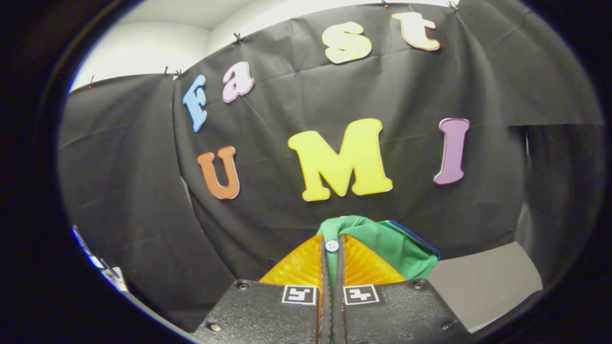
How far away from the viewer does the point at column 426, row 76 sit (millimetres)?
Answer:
486 millimetres.
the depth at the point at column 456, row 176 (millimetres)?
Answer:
539 millimetres.
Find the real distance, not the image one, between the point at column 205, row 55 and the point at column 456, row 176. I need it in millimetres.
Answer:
1447 millimetres.
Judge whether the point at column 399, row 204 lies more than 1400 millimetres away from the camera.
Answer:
No.
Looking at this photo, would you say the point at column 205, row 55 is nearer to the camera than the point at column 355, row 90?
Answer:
No.
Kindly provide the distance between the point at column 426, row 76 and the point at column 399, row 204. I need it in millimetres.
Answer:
588 millimetres.
